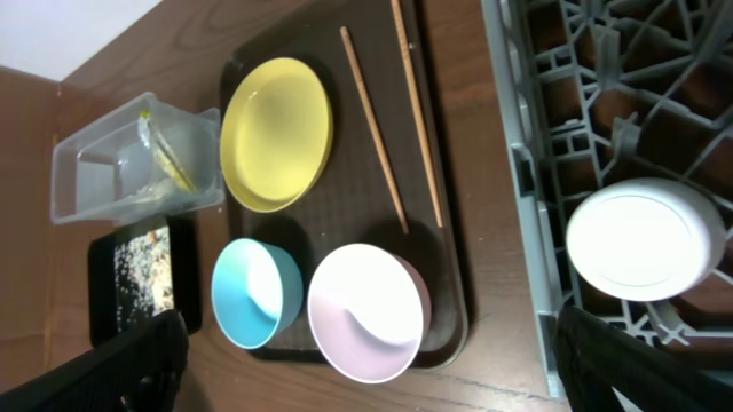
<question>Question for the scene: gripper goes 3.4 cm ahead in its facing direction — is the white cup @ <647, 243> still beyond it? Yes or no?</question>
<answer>yes</answer>
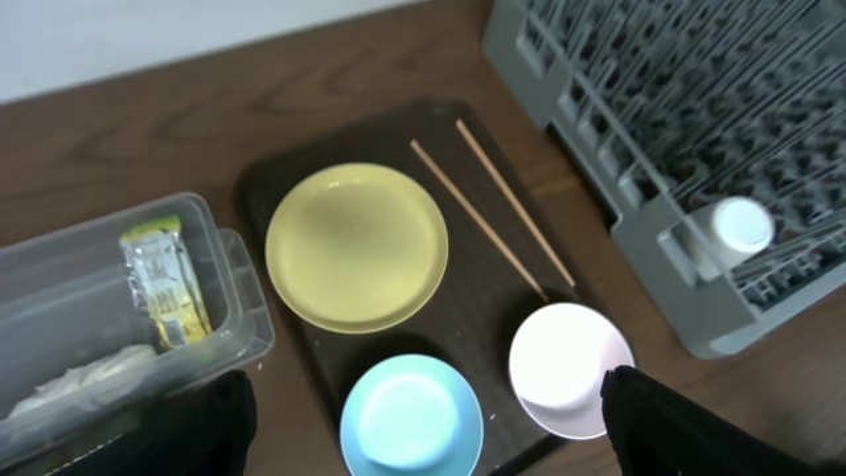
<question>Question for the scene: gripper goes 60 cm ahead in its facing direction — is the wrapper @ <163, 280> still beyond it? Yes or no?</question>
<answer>no</answer>
